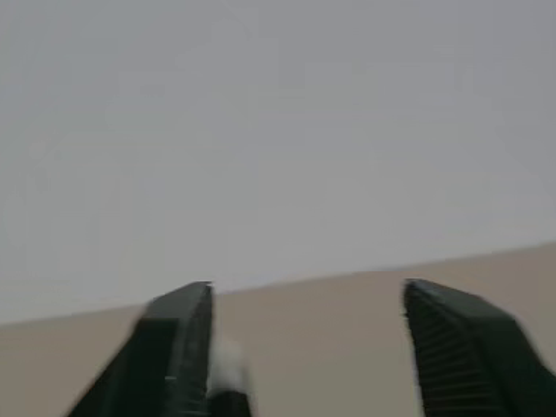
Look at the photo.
The estimated depth of the surface at <432, 318> from the camera is 8.7 cm.
The distance from the surface at <426, 385> to the surface at <505, 384> is 2.4 cm.
Between the surface at <167, 394> and the surface at <444, 295>, the one that lies farther from the camera is the surface at <444, 295>.
The segment joining the surface at <444, 295> and the surface at <145, 347> has a length of 4.6 cm.
The estimated depth of the surface at <426, 385> from the camera is 8.9 cm.
